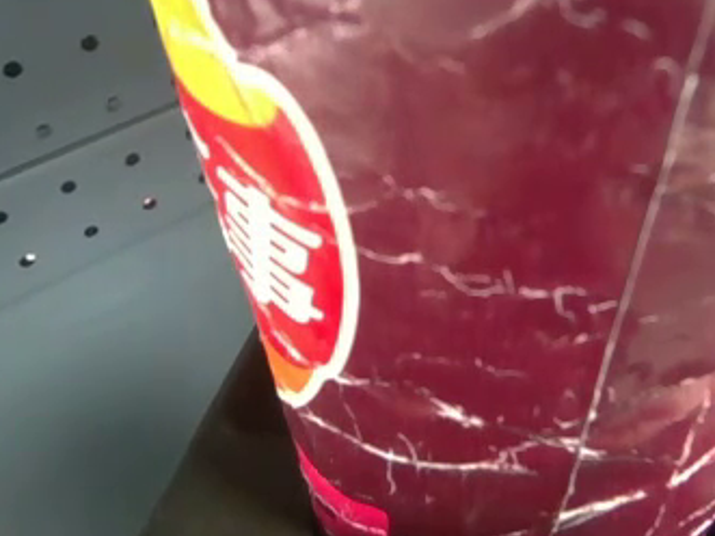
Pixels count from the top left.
> Point (x=204, y=234) is further than point (x=83, y=35) by how much in inches? No need to be exact.
It's 3 in deeper.
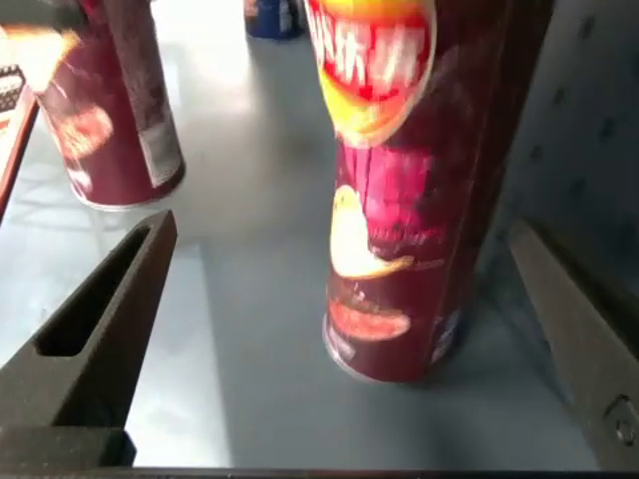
> Point (x=79, y=257) is further than point (x=525, y=159) by how much in inches? No need to be exact.
It's 4 in deeper.
